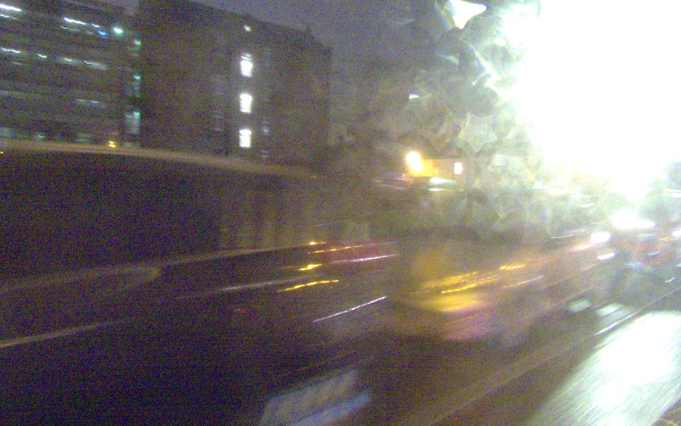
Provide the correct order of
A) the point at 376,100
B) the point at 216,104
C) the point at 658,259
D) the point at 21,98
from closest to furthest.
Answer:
the point at 658,259, the point at 376,100, the point at 21,98, the point at 216,104

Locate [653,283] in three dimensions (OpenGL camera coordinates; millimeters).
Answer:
(5217, -1120, -8258)

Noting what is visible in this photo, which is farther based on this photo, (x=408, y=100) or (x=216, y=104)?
(x=216, y=104)

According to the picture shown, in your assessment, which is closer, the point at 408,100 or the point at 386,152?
the point at 408,100

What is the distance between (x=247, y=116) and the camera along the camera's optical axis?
50.1 metres

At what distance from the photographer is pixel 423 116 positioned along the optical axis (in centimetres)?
1317

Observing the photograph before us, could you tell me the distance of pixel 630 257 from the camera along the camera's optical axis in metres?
8.32

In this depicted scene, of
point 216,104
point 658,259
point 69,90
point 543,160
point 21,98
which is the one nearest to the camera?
point 658,259

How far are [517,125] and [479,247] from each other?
64.3m

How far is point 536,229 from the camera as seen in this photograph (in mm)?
4983

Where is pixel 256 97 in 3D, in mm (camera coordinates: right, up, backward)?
(-9393, 12425, -50594)

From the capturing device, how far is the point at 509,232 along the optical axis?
510 centimetres

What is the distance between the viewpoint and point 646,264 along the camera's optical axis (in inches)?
324

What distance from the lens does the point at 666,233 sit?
321 inches

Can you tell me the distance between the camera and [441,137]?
557 inches

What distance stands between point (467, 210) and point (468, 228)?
4.19ft

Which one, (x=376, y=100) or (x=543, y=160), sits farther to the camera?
(x=543, y=160)

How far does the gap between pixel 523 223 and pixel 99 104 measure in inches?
1727

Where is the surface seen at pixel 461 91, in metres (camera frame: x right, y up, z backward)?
(3.77, 3.66, -14.64)

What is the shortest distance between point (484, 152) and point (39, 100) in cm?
5254

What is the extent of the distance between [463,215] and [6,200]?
5.87 metres

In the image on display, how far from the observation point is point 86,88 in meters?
39.4

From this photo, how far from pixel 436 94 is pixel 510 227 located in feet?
36.1
